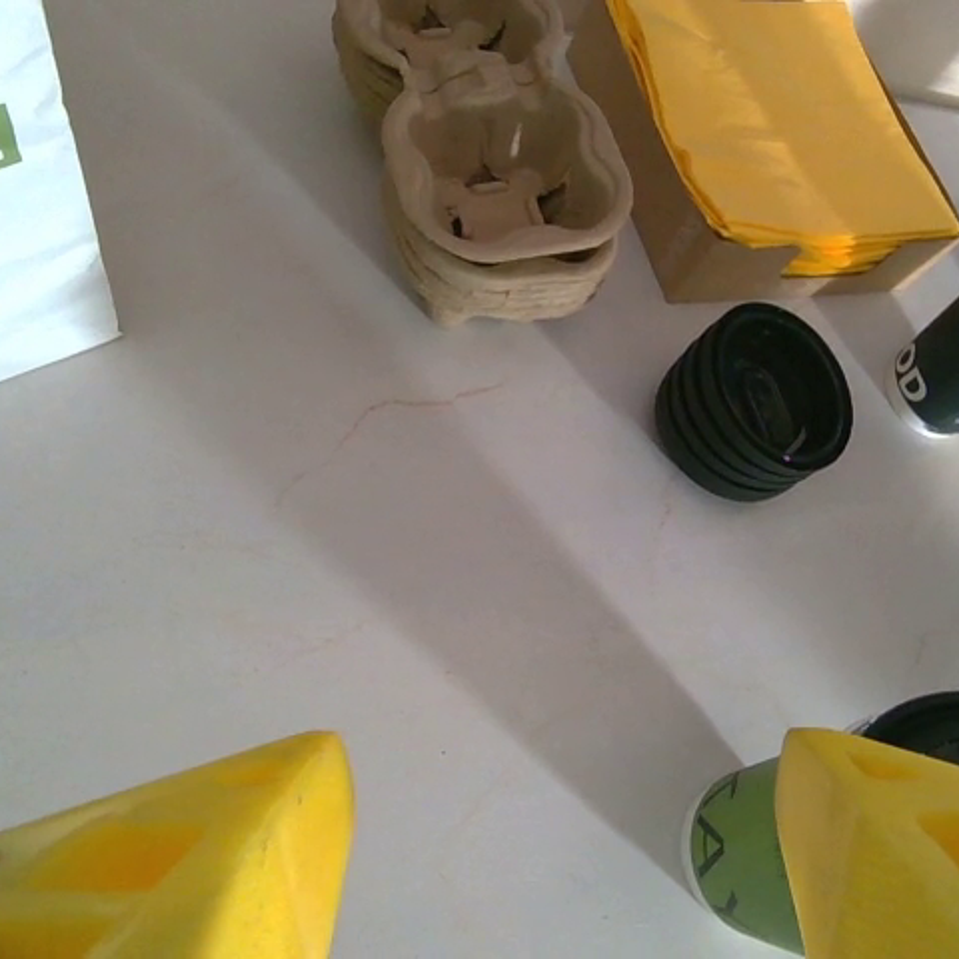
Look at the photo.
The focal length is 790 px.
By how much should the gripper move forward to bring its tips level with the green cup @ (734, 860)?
about 13.2 cm
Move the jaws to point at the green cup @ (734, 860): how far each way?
right by 6.6 cm and down by 18.2 cm
